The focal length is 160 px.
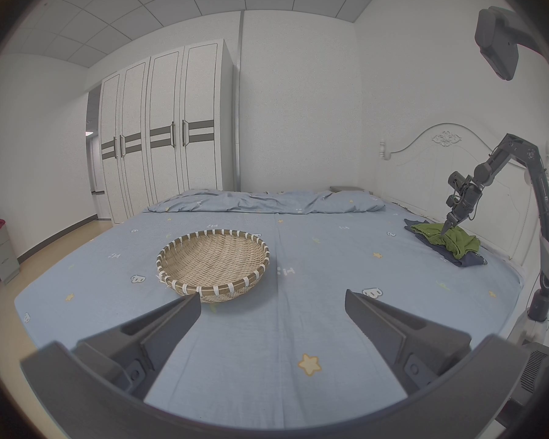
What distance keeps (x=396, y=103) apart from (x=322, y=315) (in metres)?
1.74

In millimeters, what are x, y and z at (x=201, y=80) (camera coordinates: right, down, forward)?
(-648, -1225, 1032)

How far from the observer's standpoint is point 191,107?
111.4 centimetres

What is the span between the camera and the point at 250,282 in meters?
0.28

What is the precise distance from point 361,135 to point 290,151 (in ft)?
3.13

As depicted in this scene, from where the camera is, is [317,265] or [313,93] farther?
[313,93]

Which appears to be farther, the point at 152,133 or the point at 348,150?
the point at 348,150

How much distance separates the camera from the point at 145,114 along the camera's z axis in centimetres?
107.6

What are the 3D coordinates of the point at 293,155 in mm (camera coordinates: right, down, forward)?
(226, -761, 1800)

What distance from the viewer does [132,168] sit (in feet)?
4.08

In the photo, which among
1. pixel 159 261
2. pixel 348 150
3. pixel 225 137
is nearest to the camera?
pixel 159 261

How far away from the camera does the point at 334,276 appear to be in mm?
395

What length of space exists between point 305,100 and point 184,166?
153.5cm

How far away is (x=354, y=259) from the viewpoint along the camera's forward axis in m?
0.47

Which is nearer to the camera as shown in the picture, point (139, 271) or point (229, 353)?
point (229, 353)

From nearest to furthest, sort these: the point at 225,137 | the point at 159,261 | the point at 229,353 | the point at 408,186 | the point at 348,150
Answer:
the point at 229,353
the point at 159,261
the point at 408,186
the point at 225,137
the point at 348,150

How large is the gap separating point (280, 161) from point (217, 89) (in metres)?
1.02

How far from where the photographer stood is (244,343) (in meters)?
0.23

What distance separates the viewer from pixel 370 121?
1472mm

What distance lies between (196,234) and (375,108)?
202.1 cm

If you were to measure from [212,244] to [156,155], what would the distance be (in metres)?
1.38

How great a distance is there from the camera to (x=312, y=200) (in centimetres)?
96.9

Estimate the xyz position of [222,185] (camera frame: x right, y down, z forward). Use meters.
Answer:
(-0.475, -0.311, 1.391)
